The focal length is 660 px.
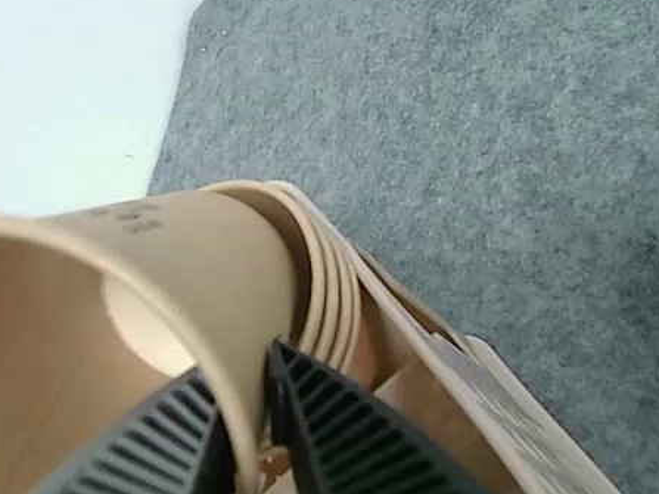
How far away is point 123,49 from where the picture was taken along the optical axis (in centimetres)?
53.7

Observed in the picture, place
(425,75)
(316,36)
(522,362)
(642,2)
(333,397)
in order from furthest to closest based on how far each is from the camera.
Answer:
1. (316,36)
2. (425,75)
3. (642,2)
4. (522,362)
5. (333,397)

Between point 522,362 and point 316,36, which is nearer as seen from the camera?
point 522,362

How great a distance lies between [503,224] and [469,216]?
0.067 ft

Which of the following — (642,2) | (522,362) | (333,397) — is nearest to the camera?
(333,397)

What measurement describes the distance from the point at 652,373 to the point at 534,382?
0.047m

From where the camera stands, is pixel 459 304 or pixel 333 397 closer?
pixel 333 397

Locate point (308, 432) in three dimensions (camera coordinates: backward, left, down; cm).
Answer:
(-10.3, 0.3, 2.9)

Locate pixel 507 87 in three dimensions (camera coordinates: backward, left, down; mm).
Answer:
(-369, -98, -88)

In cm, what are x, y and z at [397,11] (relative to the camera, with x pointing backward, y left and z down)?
(-44.7, -4.5, -15.8)

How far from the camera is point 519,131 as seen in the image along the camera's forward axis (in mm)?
354

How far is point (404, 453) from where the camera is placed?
9.6cm

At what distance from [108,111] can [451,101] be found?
0.278 meters

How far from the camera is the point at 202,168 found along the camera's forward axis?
0.502m

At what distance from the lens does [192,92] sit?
548 millimetres

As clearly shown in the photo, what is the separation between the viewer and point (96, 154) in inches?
19.91

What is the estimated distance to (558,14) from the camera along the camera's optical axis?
37.1 centimetres

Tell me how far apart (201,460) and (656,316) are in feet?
0.801

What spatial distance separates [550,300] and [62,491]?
26.3 centimetres

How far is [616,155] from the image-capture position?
0.322 metres

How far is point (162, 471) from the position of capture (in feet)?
0.299

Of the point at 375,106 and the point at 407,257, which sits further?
the point at 375,106

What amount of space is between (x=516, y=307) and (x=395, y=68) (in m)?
0.186
